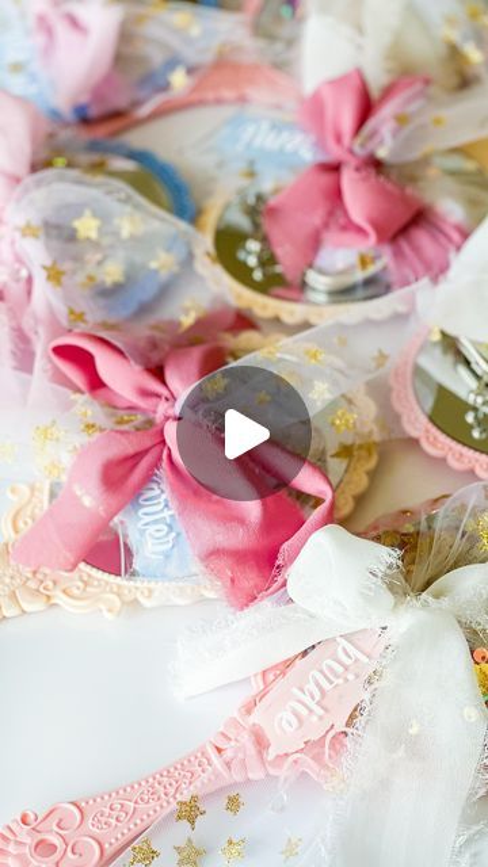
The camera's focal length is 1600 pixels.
Planning a pinch grasp on the pink satin bow @ <141, 453>: how wide is it (centimetres)? Leave out the unit.

11.6

